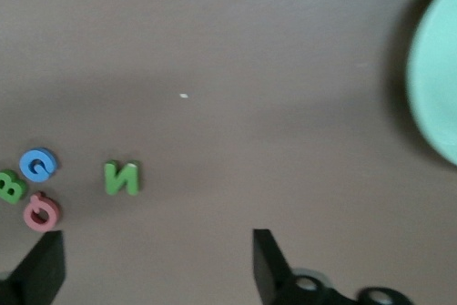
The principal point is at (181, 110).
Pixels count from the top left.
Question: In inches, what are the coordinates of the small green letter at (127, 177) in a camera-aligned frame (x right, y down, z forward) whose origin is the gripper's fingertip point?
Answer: (-1.6, 0.1, 6.6)

